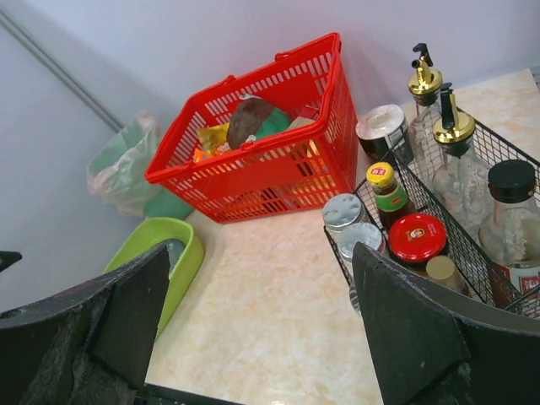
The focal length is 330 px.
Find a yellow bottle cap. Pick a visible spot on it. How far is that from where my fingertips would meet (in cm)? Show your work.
Where the fingertips would meet: pixel (261, 250), depth ≈ 14.9 cm
Yellow bottle cap: pixel (380, 175), depth ≈ 40.9 cm
Ahead = object depth − fingertip depth = 40.9 − 14.9 = 26.0 cm
Right of the fingertips ≈ 14.0 cm
Down from the fingertips ≈ -5.8 cm
Total distance = √(ahead² + right² + down²) = √(26.0² + 14.0² + (-5.8)²) = 30.1 cm
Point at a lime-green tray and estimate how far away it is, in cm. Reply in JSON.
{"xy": [156, 229], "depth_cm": 95.7}
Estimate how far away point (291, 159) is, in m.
0.612
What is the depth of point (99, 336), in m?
0.085
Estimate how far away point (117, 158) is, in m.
0.988
